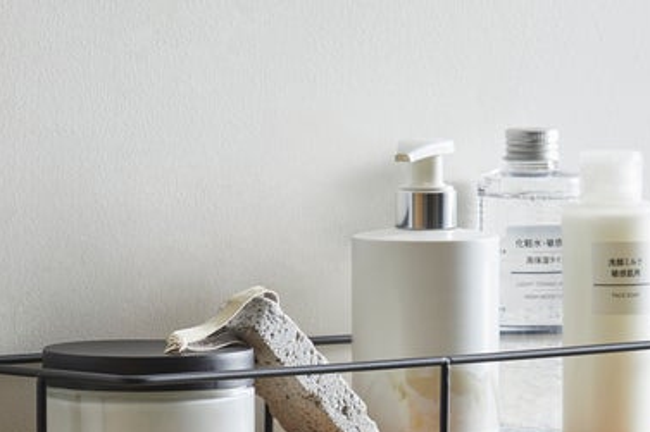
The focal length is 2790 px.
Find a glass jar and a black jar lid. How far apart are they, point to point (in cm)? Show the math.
Glass jar: pixel (149, 413), depth ≈ 135.4 cm
Black jar lid: pixel (142, 365), depth ≈ 134.5 cm
Gap in the image plane ≈ 2.3 cm
Depth gap = 135.4 − 134.5 = 0.9 cm
Total distance = √(gap in the image plane² + depth gap²) = √(2.3² + 0.9²) = 2.5 cm
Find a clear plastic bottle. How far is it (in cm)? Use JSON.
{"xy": [530, 272], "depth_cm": 154.8}
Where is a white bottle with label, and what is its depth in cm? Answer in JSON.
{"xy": [428, 315], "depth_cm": 146.3}
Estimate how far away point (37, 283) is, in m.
1.459
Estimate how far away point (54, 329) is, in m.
1.467
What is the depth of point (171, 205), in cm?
150.2
